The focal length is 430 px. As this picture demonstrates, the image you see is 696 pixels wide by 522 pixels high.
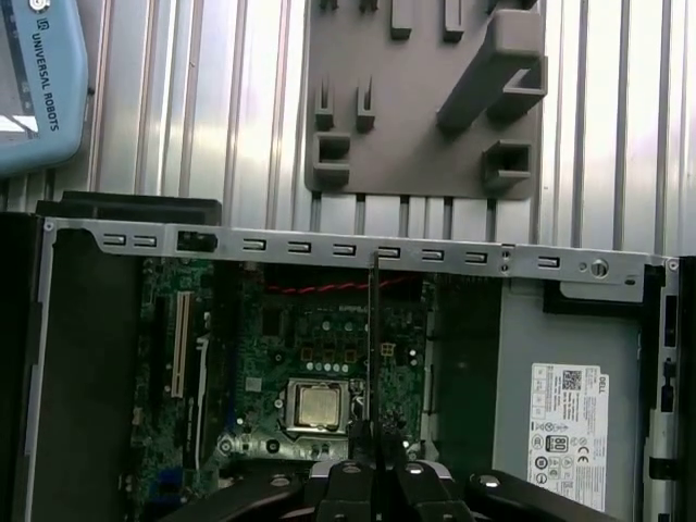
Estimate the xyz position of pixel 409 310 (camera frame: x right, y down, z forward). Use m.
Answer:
(0.054, 0.037, 0.372)

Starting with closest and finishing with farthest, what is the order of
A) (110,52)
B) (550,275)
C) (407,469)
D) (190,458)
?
(407,469) → (550,275) → (190,458) → (110,52)

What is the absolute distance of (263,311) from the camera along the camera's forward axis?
36.7 cm

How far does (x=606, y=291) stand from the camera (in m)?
0.219

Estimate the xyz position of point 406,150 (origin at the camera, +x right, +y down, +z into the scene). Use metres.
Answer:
(0.053, -0.103, 0.382)

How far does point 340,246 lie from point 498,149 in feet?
0.683

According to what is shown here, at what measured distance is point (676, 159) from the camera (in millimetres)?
396

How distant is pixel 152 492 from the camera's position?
354 mm

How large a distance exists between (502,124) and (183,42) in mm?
296

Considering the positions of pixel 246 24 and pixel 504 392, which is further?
pixel 246 24

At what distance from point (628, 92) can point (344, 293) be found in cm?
32.4

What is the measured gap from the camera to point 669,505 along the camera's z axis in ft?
0.720

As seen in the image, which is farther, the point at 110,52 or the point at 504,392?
the point at 110,52

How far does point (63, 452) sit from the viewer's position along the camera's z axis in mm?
265

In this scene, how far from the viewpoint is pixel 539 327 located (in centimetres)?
23.0

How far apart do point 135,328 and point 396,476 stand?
312 mm

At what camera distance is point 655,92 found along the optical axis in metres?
0.398

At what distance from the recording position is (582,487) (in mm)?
228

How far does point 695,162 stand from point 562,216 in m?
0.138

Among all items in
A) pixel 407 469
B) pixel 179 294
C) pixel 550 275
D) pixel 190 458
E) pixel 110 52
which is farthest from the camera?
pixel 110 52

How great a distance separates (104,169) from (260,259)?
254 mm

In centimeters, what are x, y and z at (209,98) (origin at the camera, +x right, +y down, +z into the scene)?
(-12.3, -15.1, 38.3)

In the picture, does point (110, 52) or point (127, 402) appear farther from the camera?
point (110, 52)
